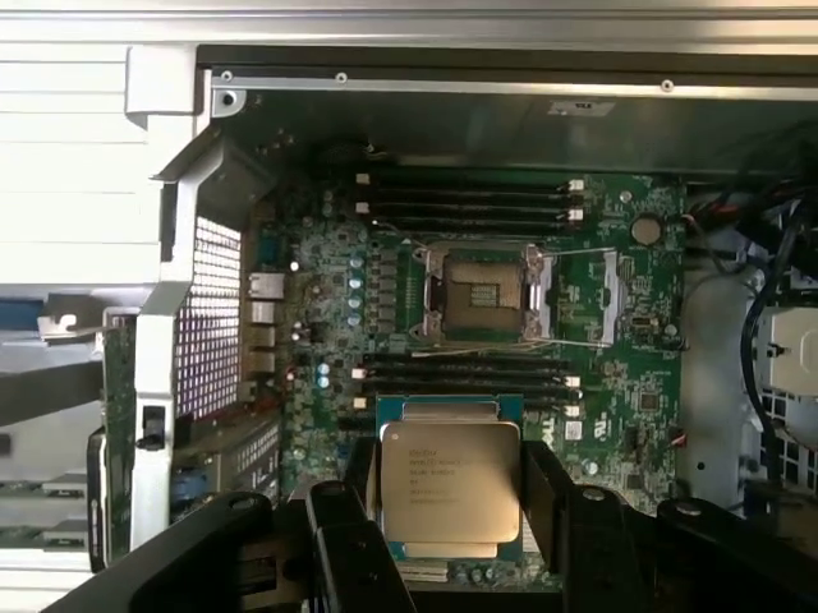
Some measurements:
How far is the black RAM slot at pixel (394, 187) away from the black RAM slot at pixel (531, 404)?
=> Approximately 18.4 cm.
